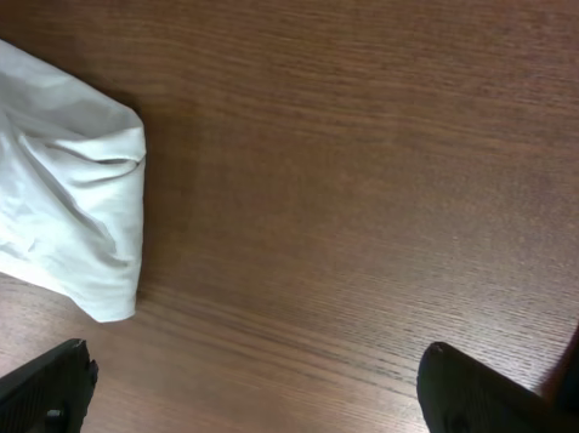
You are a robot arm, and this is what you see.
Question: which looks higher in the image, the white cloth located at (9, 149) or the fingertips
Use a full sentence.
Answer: In the image, the white cloth located at (9, 149) appears higher than the fingertips.

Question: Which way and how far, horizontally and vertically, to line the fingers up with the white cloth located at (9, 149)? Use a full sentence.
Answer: For a straight-on approach to the white cloth, shift the end effector 154 mm left and 9 mm up.

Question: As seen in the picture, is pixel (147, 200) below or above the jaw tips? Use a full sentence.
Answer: In the picture, pixel (147, 200) is above the jaw tips.

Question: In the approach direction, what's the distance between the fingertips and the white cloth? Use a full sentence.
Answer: In the gripper's forward direction, the gap from the tips to the white cloth measures 165 mm.

